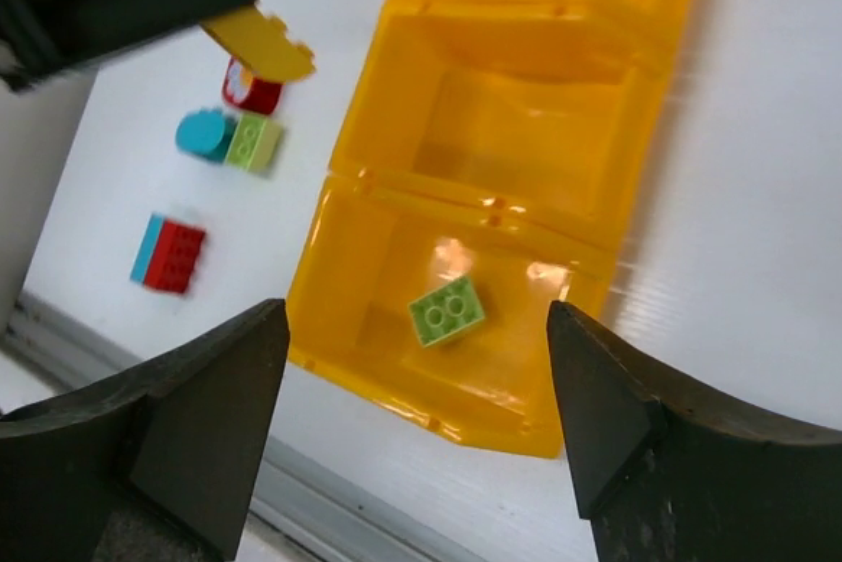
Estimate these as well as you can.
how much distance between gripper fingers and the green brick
Distance is 8.6 in.
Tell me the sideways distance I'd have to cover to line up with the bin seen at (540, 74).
From here, 2.9 in to the right.
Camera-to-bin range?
15.0 in.
